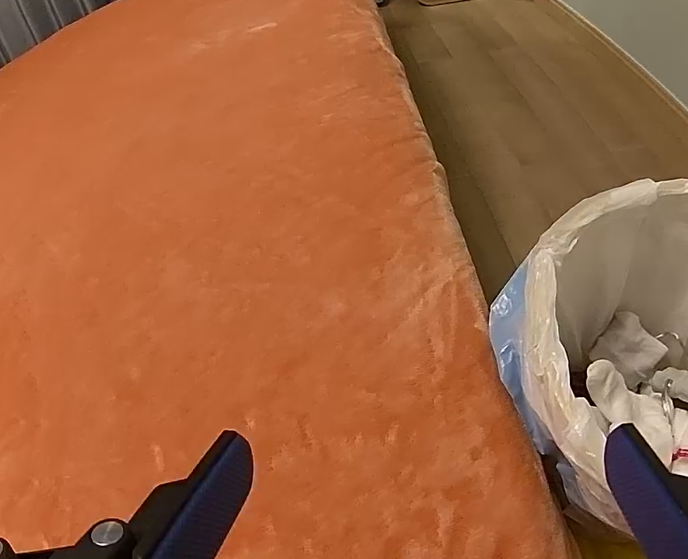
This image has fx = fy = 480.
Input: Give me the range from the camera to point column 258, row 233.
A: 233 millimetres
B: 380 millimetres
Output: B
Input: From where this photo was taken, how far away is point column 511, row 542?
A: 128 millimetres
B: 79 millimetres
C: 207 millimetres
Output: C
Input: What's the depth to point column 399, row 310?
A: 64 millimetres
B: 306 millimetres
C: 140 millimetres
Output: B
